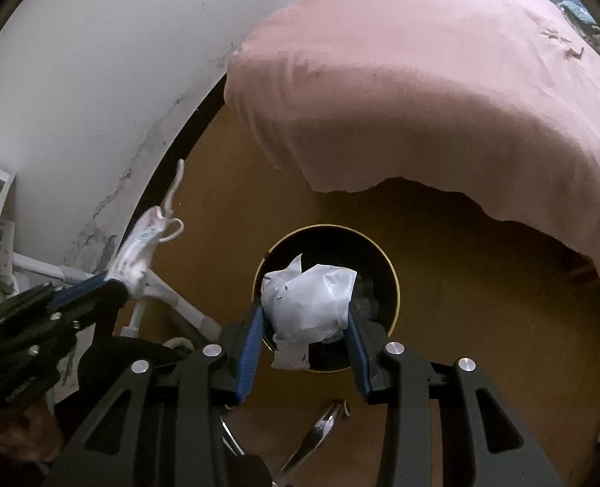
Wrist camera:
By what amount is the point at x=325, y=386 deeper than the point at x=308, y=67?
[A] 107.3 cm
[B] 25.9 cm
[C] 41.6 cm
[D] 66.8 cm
B
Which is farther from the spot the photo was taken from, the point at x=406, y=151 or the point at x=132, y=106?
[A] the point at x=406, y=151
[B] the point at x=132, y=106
B
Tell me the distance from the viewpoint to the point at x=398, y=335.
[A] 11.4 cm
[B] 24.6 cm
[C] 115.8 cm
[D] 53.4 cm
D
